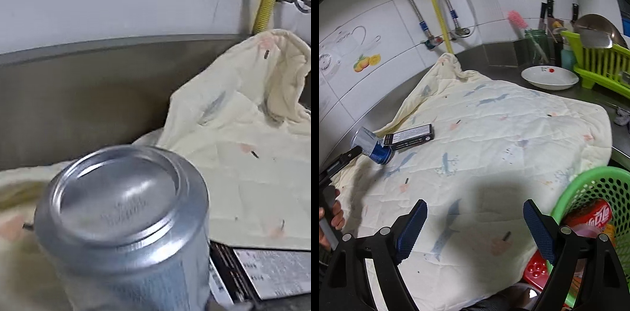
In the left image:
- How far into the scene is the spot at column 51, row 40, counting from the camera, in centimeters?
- 27.7 cm
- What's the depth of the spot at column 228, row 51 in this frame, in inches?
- 16.7 in
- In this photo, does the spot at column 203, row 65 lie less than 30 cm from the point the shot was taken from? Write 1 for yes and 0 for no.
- 0
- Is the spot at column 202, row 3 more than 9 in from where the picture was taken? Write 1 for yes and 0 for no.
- 1
